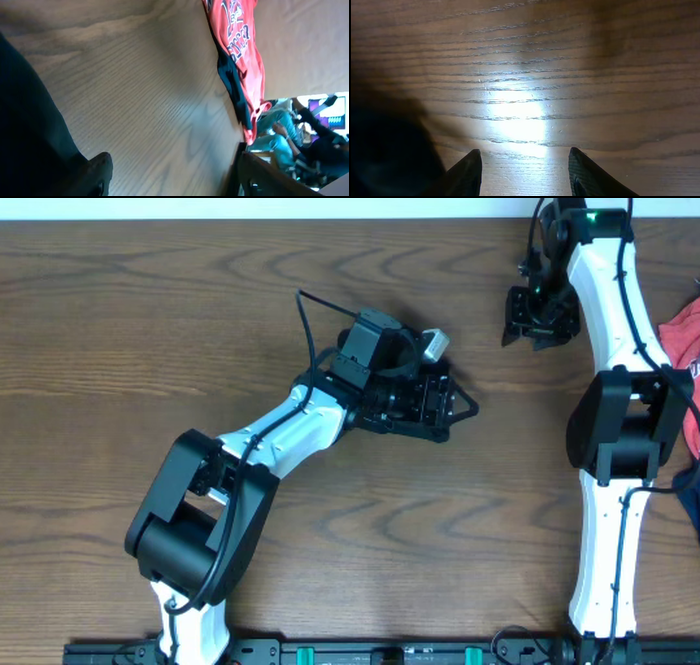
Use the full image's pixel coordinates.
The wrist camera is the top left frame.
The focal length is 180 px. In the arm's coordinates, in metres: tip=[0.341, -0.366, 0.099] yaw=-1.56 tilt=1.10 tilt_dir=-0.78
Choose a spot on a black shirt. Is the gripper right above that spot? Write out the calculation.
Black shirt: pixel (30, 128)
Spot straight below the gripper: (79, 150)
Offset right in the picture ≈ -0.040 m
Offset up in the picture ≈ 0.017 m
Picture right, in the arm's axes = (cos(yaw), sin(yaw)) = (cos(-1.56), sin(-1.56)) = (0.011, -1.000)
Picture up, in the arm's axes = (-sin(yaw), cos(yaw)) = (1.000, 0.011)
Move = offset right * picture right + offset up * picture up = -0.040 * (0.011, -1.000) + 0.017 * (1.000, 0.011) = (0.017, 0.040) m
Goal = tip + move = (0.341, -0.366) + (0.017, 0.040) = (0.358, -0.326) m
Distance to move = sqrt(0.017^2 + 0.040^2) = 0.043 m
Lined up (within 0.02 m)? 0.043 >= 0.02, so no
